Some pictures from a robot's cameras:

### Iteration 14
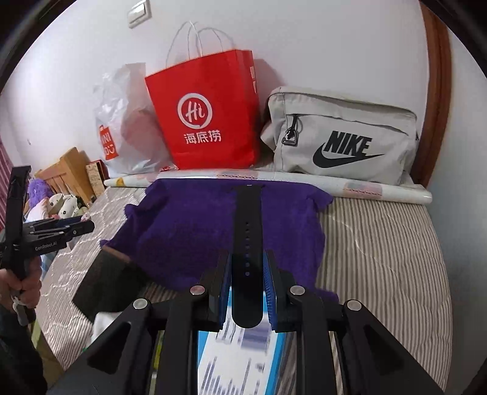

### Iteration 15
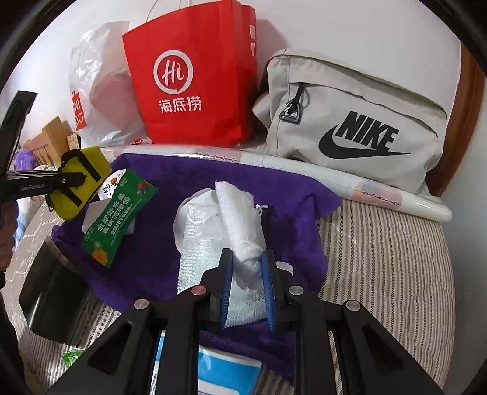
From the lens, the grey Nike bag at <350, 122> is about 20.8 centimetres away.
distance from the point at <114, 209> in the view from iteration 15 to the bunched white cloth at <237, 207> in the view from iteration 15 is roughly 16.9 centimetres
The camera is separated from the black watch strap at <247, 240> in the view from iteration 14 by 13.3 centimetres.
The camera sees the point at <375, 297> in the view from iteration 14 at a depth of 19.2 centimetres.
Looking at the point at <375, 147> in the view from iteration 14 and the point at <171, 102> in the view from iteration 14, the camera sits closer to the point at <375, 147> in the view from iteration 14.
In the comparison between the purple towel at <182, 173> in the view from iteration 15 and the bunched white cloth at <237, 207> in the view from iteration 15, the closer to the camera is the bunched white cloth.
